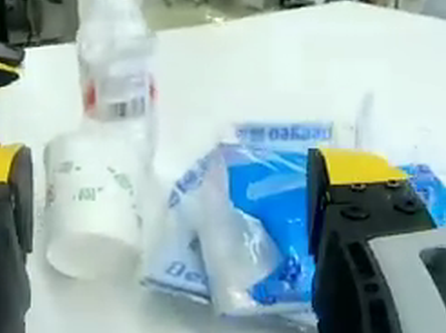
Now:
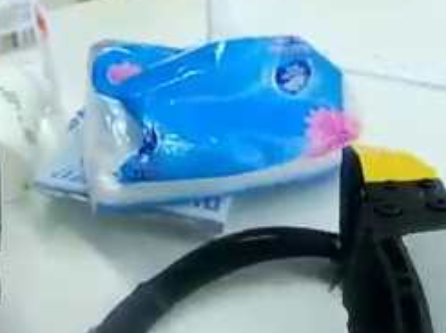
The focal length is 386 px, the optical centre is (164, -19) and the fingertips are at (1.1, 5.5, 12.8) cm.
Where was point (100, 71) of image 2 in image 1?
[238, 180]
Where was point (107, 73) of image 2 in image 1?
[246, 184]
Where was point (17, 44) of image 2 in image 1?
[125, 113]
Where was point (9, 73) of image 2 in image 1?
[119, 149]
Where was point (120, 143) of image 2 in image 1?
[256, 262]
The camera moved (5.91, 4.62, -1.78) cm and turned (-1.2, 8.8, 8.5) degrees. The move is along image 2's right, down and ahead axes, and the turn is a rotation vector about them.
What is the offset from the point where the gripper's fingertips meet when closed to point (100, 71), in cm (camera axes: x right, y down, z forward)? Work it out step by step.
Match in image 1: (238, 180)
Lens distortion: too large to triangulate
Depth ≈ 19.9 cm
Right of the camera ≈ -3.4 cm
Down from the camera ≈ 4.8 cm
Offset = (right, down, depth) - fingertips = (-3.4, 4.8, 19.9) - (1.1, 5.5, 12.8) = (-4.5, -0.7, 7.1) cm
Between the fingers? no
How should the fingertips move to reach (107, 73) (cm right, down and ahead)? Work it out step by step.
Match in image 1: (246, 184)
Lens distortion: too large to triangulate
Depth ≈ 19.6 cm
Right of the camera = (x - centre x) · depth / focal length = (107 - 164) · 19.6 / 386 = -2.9 cm
Down from the camera = (y - centre y) · depth / focal length = (73 - (-19)) · 19.6 / 386 = 4.7 cm
Offset = (right, down, depth) - fingertips = (-2.9, 4.7, 19.6) - (1.1, 5.5, 12.8) = (-4.0, -0.8, 6.8) cm
Between the fingers? no
